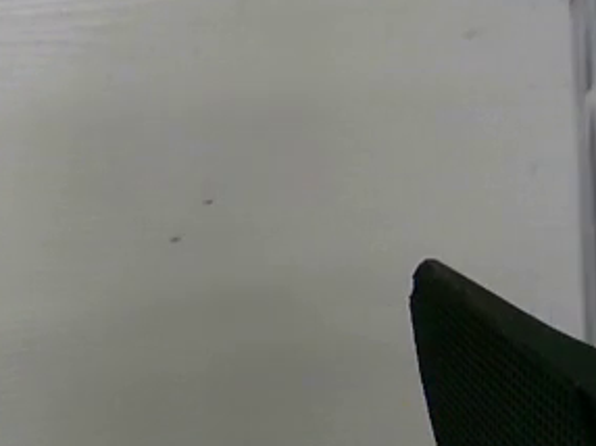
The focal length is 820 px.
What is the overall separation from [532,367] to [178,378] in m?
0.287

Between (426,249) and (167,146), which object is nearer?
(167,146)

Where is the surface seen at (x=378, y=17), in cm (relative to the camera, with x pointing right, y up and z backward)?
(3.5, 9.2, -36.8)

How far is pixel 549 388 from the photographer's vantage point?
0.096m

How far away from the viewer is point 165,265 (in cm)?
36.2

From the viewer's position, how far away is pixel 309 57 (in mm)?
363

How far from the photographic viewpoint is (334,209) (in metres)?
0.375

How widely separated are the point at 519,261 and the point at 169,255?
16.4cm

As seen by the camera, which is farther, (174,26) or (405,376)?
(405,376)

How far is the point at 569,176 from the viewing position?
397mm

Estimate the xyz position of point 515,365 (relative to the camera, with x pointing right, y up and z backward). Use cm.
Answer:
(2.7, -1.7, -10.5)

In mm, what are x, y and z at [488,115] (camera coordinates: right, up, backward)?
(87, 50, -385)

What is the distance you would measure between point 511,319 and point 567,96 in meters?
0.302

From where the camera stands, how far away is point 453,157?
0.384 m

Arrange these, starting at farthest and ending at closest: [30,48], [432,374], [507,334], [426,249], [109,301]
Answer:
1. [426,249]
2. [109,301]
3. [30,48]
4. [432,374]
5. [507,334]

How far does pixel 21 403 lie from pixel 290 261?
0.447ft

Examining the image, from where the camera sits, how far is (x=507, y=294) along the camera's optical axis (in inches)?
15.71

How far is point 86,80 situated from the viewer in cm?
34.4

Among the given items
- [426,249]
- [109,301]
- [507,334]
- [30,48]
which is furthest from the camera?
[426,249]

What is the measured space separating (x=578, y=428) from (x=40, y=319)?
0.988 ft

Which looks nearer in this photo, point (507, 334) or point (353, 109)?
point (507, 334)

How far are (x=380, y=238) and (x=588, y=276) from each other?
0.105 m

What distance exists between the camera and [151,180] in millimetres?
355
